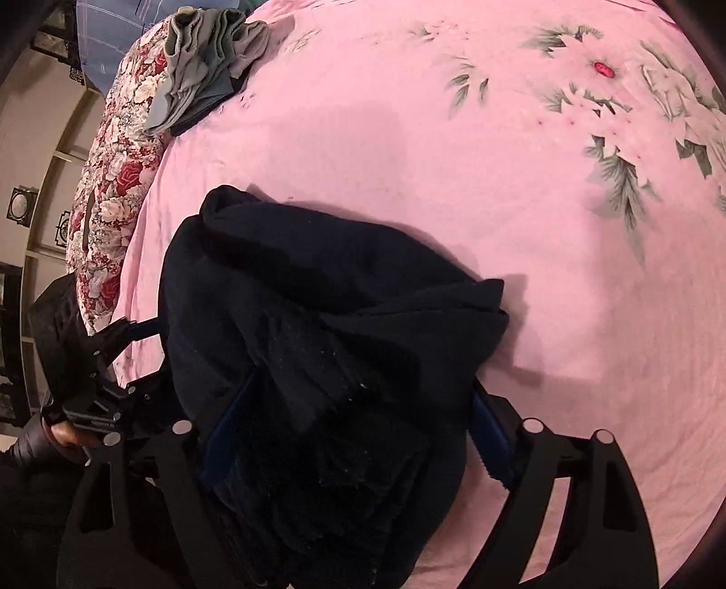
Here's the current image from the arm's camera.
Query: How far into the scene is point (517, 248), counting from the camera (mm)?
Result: 110 mm
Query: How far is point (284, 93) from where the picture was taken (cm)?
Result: 21.9 cm
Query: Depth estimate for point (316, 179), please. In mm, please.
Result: 178 mm
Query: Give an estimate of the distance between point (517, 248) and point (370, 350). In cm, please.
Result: 7.9 cm
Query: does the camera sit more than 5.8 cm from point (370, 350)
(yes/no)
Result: yes
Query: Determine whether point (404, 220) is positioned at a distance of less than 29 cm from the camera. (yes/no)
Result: yes
